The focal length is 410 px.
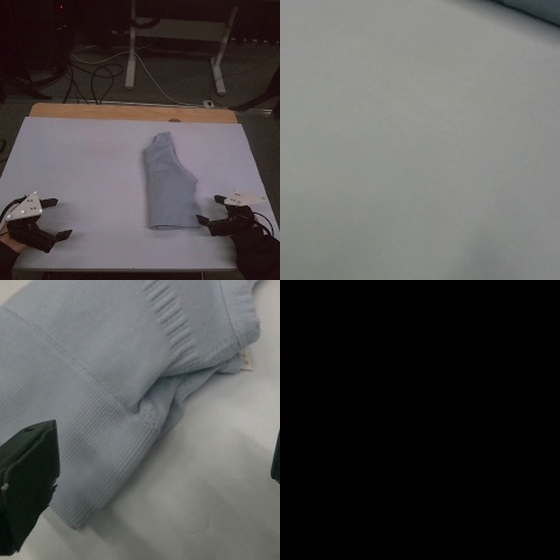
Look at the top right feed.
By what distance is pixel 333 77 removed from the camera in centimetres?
22.0

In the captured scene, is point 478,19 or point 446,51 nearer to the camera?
point 446,51

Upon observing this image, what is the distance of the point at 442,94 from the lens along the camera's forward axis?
0.224m

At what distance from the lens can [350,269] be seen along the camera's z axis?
0.491 ft

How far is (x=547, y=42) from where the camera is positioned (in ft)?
0.896

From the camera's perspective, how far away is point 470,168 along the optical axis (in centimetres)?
19.3

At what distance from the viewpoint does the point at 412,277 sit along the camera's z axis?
152 millimetres

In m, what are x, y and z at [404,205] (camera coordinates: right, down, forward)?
(-0.007, 0.028, 0.173)

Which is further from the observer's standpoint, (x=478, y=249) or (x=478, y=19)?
(x=478, y=19)

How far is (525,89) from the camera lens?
238 millimetres

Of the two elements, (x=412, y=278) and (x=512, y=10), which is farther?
(x=512, y=10)

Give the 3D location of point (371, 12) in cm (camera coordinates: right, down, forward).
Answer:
(-3.2, -8.3, 26.8)

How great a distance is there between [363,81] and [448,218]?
0.092 m

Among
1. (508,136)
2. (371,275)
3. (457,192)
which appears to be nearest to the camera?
(371,275)

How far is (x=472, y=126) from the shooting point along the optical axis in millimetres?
212

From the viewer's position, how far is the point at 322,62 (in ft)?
0.744

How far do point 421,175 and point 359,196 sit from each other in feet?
0.100

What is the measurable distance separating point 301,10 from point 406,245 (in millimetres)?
174

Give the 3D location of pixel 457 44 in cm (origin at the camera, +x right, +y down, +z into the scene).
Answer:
(2.2, -5.8, 25.8)

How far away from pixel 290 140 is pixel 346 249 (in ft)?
0.205

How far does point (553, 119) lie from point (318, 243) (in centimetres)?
13.9

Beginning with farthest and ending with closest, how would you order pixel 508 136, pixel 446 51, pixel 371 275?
1. pixel 446 51
2. pixel 508 136
3. pixel 371 275

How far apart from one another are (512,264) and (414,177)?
0.055 m
